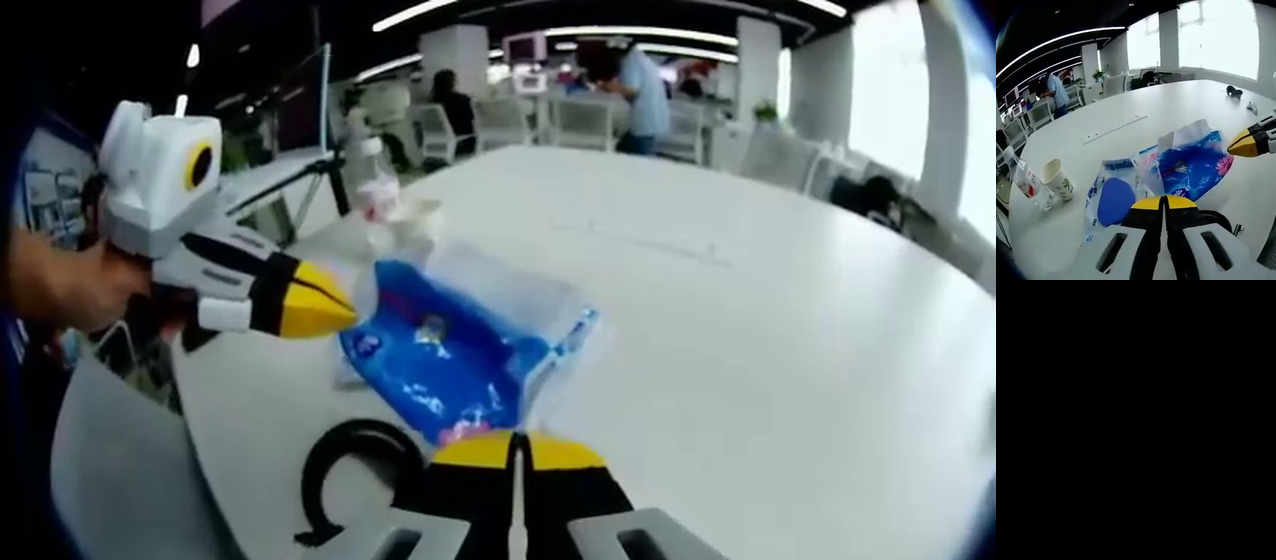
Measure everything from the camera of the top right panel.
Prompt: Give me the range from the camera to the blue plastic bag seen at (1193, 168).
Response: 0.147m

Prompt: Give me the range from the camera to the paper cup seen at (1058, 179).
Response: 0.210m

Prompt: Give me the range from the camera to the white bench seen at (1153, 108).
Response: 0.618m

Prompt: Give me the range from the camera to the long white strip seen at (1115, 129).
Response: 0.490m

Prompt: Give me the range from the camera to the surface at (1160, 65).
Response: 2.723m

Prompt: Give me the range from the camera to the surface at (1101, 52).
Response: 5.141m

